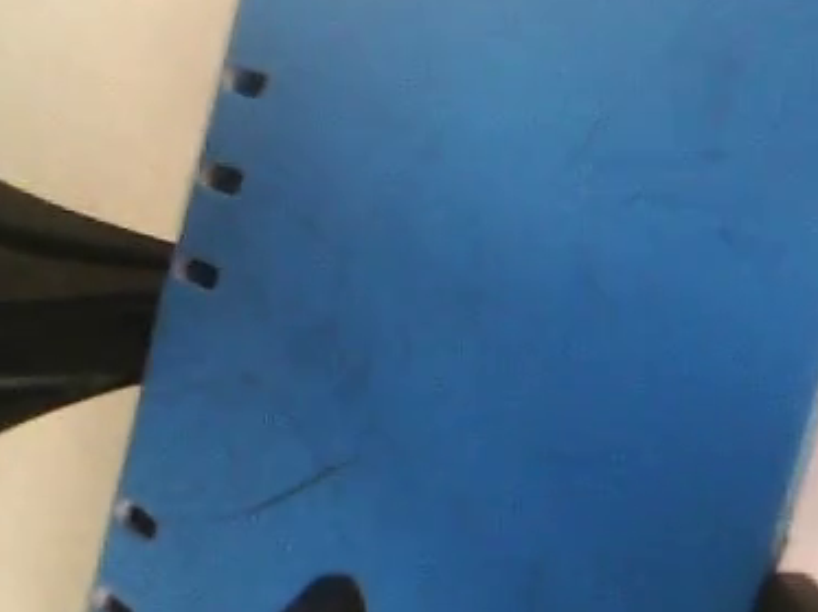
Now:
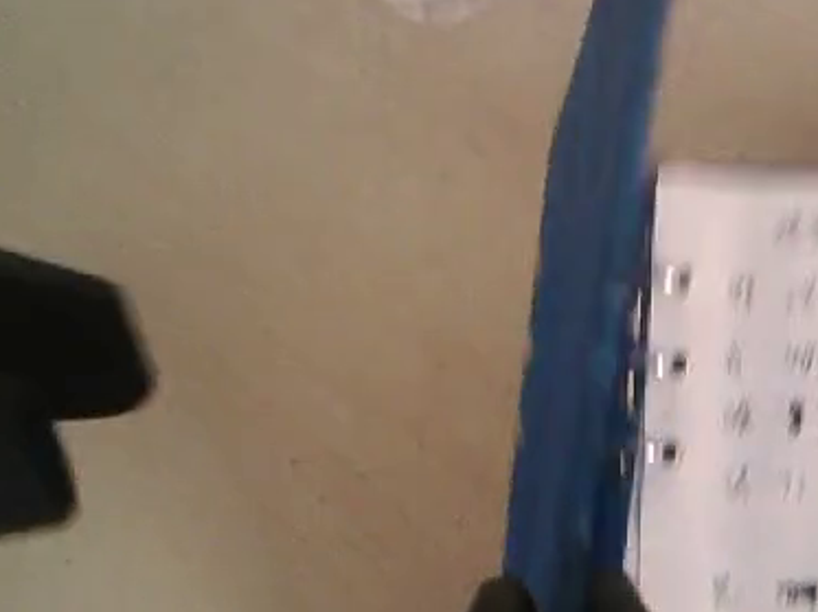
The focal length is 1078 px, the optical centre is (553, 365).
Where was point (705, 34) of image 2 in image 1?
out of view
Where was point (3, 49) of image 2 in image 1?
out of view
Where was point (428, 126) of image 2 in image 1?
out of view
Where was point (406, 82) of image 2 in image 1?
out of view
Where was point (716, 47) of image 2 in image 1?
out of view
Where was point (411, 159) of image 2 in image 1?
out of view
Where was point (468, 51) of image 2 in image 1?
out of view
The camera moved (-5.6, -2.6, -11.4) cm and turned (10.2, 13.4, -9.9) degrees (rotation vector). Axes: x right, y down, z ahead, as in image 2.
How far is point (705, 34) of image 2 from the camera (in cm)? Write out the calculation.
Match in image 1: out of view, so can't triangulate
Depth by eye ≈ 34.7 cm
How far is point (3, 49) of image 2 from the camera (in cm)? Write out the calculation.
Match in image 1: out of view, so can't triangulate
Depth by eye ≈ 49.5 cm
